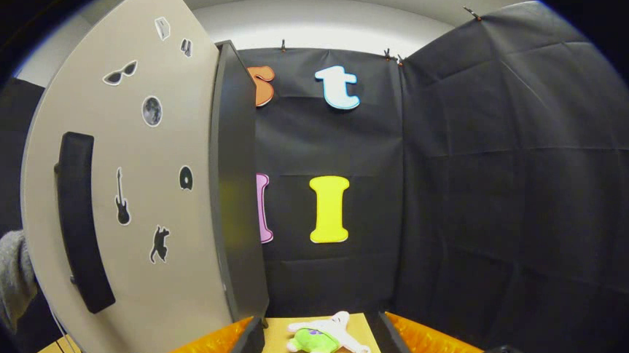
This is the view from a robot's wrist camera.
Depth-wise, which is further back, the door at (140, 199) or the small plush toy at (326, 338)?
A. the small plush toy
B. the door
A

